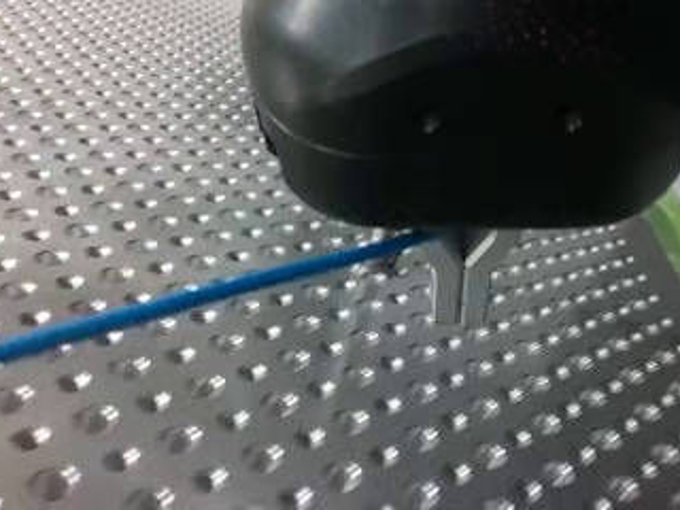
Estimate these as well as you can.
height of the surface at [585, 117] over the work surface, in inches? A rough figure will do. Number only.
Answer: 4
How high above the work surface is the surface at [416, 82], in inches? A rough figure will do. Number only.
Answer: 4
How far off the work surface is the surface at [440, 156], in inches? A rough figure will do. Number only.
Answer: 4
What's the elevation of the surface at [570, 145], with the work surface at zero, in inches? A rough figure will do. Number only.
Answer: 4
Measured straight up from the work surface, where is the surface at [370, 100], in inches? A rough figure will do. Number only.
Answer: 4
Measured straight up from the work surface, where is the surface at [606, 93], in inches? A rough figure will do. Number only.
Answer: 4
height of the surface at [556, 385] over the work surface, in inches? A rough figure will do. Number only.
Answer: 0
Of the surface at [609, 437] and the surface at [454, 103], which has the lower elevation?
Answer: surface at [609, 437]
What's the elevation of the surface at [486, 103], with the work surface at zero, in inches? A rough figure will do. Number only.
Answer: 4
